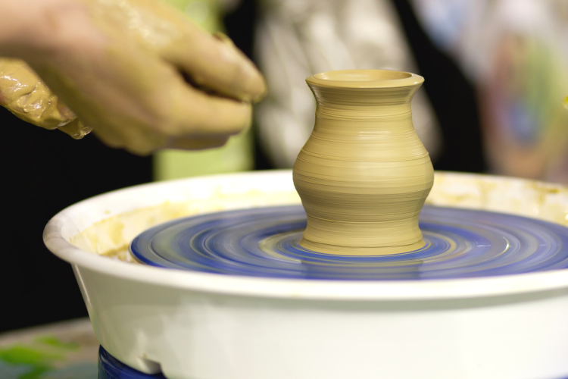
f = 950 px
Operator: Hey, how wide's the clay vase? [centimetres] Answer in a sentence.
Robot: The breadth of the clay vase is about 9.0 cm.
